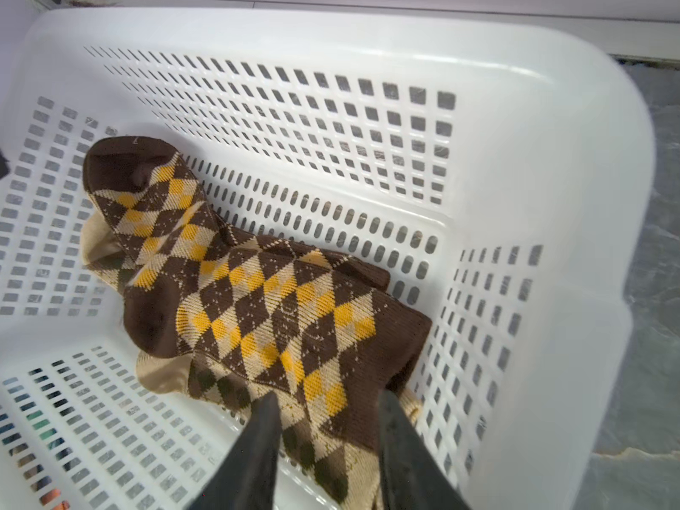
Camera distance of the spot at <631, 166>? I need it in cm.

About 6.8 cm

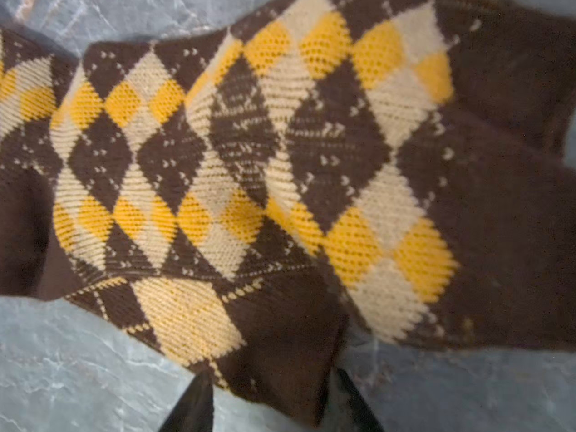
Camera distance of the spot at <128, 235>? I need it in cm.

About 10.2 cm

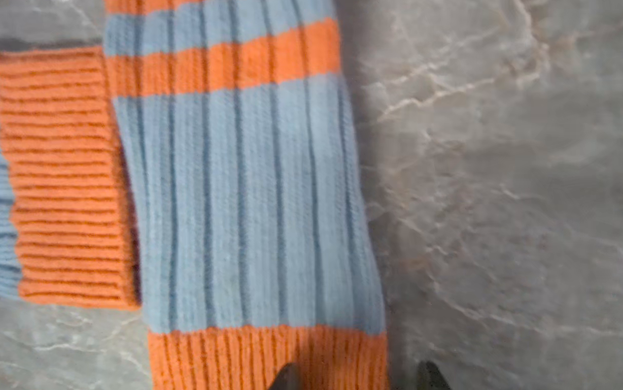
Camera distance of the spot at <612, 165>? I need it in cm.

About 7.1 cm

